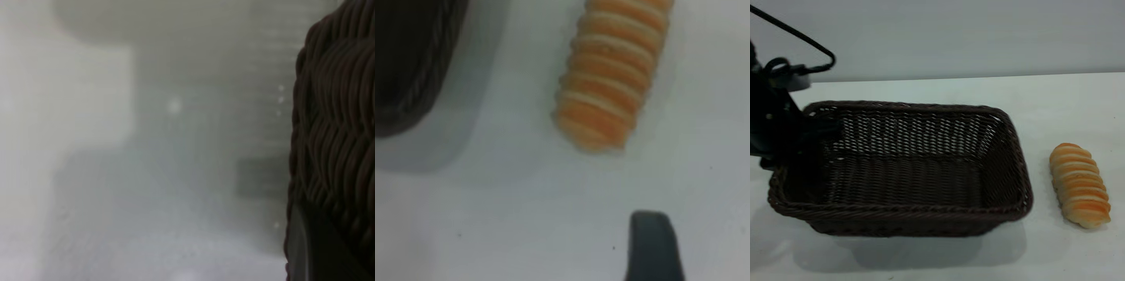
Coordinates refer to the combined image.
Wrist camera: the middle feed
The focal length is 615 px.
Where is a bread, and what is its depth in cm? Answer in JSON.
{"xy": [615, 53], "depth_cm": 42.0}
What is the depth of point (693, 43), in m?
0.466
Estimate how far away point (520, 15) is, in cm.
48.4
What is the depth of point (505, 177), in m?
0.439
